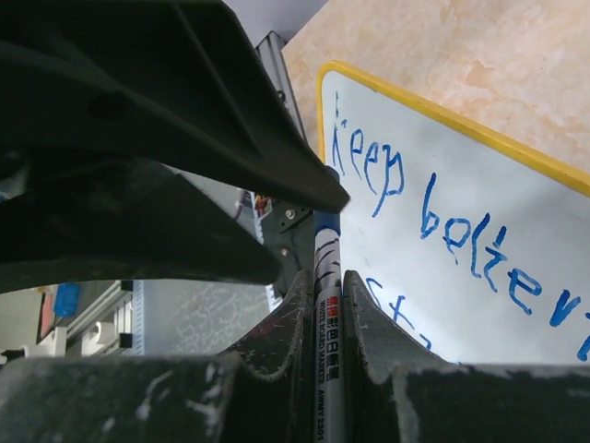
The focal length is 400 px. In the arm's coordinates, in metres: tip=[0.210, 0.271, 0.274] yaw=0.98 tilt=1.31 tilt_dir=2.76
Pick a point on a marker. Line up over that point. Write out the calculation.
Marker: pixel (325, 293)
Where the gripper would land: (458, 317)
Offset right in the image ≈ 0.019 m, ignoring height (the point only appears left of the landing spot because of the viewpoint)
Offset up in the image ≈ -0.012 m, ignoring height (the point only appears above the landing spot because of the viewpoint)
Image right, in the arm's axes = (cos(yaw), sin(yaw)) = (cos(0.98), sin(0.98)) = (0.557, 0.830)
Image up, in the arm's axes = (-sin(yaw), cos(yaw)) = (-0.830, 0.557)
Move = offset right × image right + offset up × image up = 0.019 × (0.557, 0.830) + (-0.012) × (-0.830, 0.557) = (0.021, 0.009) m
Goal = tip + move = (0.210, 0.271) + (0.021, 0.009) = (0.231, 0.280) m
Length of the move = √(0.021² + 0.009²) = 0.023 m
Lined up already (within 0.02 m)? 0.023 ≥ 0.02, so no
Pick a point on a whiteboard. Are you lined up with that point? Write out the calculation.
Whiteboard: pixel (526, 267)
Where the gripper would land: (458, 317)
Offset right in the image ≈ 0.052 m
Offset up in the image ≈ 0.013 m
Image right, in the arm's axes = (cos(yaw), sin(yaw)) = (cos(0.98), sin(0.98)) = (0.557, 0.830)
Image up, in the arm's axes = (-sin(yaw), cos(yaw)) = (-0.830, 0.557)
Move = offset right × image right + offset up × image up = 0.052 × (0.557, 0.830) + 0.013 × (-0.830, 0.557) = (0.018, 0.050) m
Goal = tip + move = (0.210, 0.271) + (0.018, 0.050) = (0.228, 0.321) m
Length of the move = √(0.018² + 0.050²) = 0.053 m
Lined up (within 0.02 m)? 0.053 ≥ 0.02, so no
